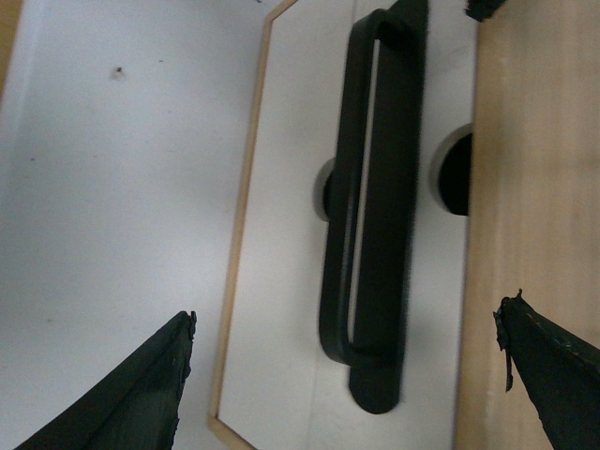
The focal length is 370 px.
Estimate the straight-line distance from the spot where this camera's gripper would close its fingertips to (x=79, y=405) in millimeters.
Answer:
59

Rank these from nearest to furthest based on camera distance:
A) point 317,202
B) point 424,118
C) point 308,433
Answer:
point 424,118 < point 308,433 < point 317,202

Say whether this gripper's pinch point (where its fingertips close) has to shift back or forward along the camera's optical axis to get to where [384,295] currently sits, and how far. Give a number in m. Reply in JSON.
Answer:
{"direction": "forward", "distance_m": 0.062}

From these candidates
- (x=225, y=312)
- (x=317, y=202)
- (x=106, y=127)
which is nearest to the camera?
(x=317, y=202)

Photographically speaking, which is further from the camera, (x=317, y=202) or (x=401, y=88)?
(x=317, y=202)

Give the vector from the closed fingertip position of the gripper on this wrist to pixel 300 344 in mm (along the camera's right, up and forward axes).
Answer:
(-8, -42, 109)

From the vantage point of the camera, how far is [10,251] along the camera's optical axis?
0.221 m

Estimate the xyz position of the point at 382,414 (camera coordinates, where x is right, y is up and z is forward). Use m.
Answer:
(0.035, -0.079, 0.158)

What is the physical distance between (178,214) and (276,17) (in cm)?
19.3

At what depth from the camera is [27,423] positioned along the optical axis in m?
0.223

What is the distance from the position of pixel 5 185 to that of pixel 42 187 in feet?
0.061

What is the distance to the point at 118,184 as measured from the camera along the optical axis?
0.858 ft

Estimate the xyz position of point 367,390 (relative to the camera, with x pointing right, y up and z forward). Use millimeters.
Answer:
(30, -72, 166)

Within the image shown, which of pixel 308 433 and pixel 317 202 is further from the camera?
pixel 317 202

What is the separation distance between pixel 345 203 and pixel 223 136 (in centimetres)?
19.2

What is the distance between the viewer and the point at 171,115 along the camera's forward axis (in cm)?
28.9

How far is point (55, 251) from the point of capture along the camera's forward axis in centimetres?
23.5

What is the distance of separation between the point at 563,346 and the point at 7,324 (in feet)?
0.888

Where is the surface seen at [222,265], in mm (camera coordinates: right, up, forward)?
(-64, -30, 309)

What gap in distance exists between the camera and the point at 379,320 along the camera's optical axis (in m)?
0.161

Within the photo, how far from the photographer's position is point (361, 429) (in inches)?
6.53

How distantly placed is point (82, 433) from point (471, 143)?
15.9cm

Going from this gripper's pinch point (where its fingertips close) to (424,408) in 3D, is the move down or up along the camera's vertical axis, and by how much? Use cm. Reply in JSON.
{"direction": "down", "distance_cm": 4.7}

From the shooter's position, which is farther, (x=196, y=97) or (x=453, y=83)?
(x=196, y=97)

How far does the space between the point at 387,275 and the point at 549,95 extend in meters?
0.116

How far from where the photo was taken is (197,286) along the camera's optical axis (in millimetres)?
294

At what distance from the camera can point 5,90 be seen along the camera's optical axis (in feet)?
0.713
